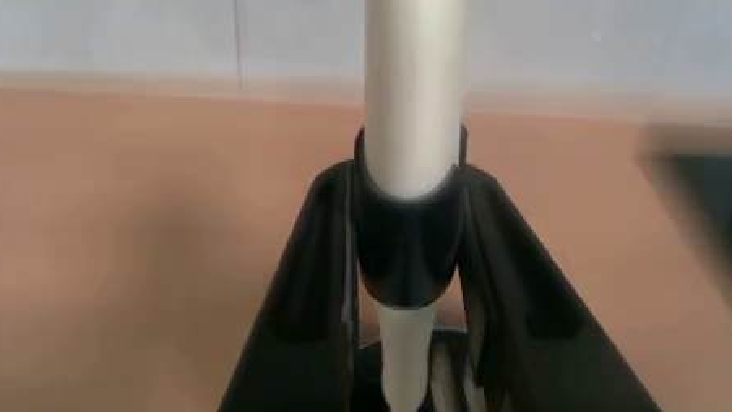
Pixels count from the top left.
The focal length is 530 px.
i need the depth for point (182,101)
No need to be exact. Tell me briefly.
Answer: 59 cm from the camera.
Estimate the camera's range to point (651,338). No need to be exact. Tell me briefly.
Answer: 48 cm or so.
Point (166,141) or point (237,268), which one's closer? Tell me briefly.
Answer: Going with point (237,268).
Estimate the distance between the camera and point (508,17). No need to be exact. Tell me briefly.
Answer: Maybe 66 cm.
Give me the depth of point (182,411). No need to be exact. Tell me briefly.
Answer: Close to 37 cm.
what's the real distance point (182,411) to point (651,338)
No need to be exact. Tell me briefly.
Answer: 41 cm
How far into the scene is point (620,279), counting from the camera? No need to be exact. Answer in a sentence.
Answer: I'd say 52 cm.
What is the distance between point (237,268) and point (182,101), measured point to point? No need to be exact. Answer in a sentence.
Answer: I get 24 cm.
